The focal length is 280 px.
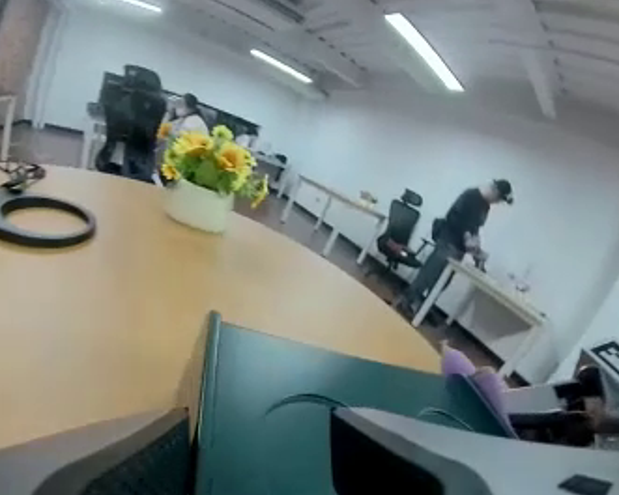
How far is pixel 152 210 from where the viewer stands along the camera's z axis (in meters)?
0.487

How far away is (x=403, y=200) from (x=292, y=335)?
3757 millimetres

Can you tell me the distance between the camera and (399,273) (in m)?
3.963

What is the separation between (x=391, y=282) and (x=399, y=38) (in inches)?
122.91

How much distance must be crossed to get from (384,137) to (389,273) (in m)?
2.169

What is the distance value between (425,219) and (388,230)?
548 millimetres

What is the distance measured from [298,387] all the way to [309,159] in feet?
19.191

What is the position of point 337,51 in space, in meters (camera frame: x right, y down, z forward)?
(0.545, -3.248, 4.230)

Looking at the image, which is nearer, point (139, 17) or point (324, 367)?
point (324, 367)

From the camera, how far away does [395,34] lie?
2.975 meters

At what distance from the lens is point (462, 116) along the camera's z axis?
11.489 ft

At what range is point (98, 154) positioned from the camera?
168.4cm

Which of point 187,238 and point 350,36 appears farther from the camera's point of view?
point 350,36

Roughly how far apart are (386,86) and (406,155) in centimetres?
138.8

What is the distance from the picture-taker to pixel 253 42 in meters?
4.662

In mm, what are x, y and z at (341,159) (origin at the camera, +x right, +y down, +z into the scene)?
(586, -1574, 5004)

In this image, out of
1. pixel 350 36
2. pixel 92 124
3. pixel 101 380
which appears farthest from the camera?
pixel 350 36

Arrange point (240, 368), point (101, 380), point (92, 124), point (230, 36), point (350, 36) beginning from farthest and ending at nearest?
point (230, 36), point (350, 36), point (92, 124), point (101, 380), point (240, 368)

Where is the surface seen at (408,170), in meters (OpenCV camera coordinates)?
(1.458, -1.120, 4.058)

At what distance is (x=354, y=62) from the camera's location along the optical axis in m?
4.442

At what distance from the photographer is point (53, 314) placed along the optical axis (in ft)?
0.589

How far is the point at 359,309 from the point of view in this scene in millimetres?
511

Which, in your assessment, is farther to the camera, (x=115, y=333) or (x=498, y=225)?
(x=498, y=225)
